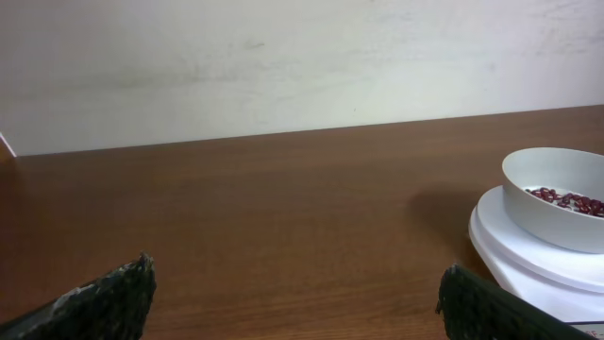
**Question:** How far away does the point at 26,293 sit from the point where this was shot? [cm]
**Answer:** The point at 26,293 sits about 31.4 centimetres away.

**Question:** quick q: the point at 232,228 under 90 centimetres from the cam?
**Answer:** Yep

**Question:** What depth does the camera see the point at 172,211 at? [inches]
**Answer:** 16.6 inches from the camera.

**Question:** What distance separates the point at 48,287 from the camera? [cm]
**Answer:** The depth is 31.8 centimetres.

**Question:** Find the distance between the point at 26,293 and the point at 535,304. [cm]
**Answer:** approx 47.5 centimetres

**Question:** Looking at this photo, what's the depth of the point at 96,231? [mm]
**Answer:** It's about 392 millimetres away.

